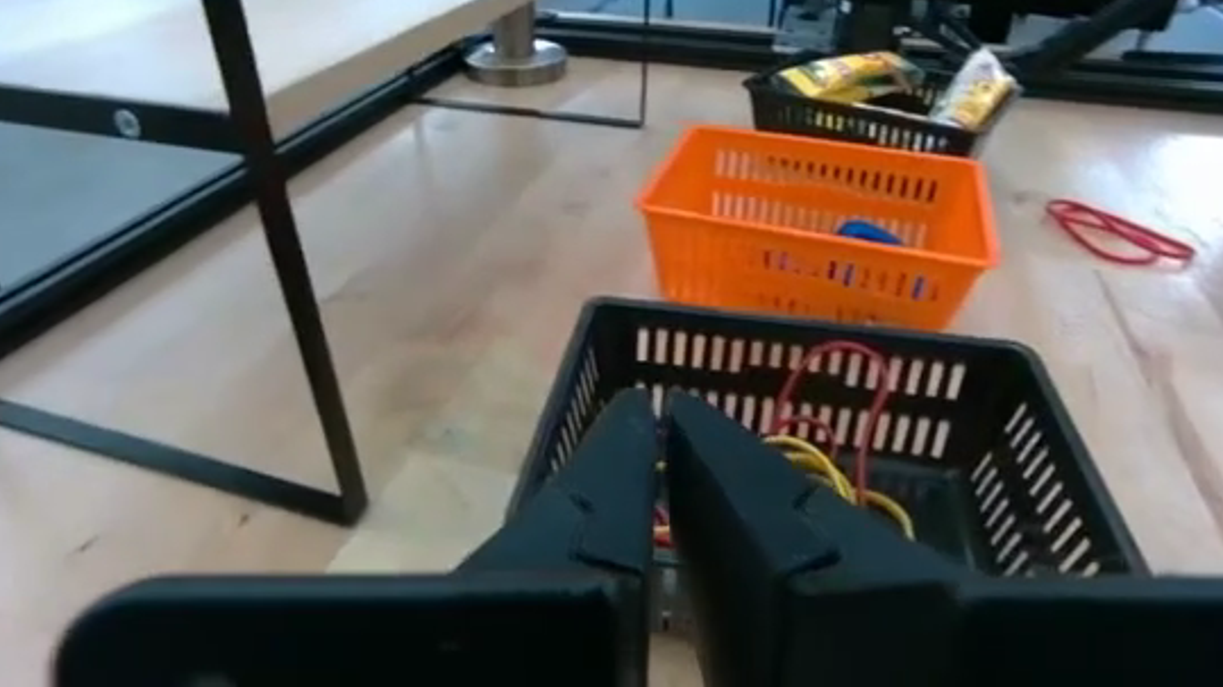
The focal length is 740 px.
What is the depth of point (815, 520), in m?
0.066
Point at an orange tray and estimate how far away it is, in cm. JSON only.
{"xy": [752, 196], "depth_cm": 41.9}
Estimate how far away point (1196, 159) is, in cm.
52.3
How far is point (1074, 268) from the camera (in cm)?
39.8
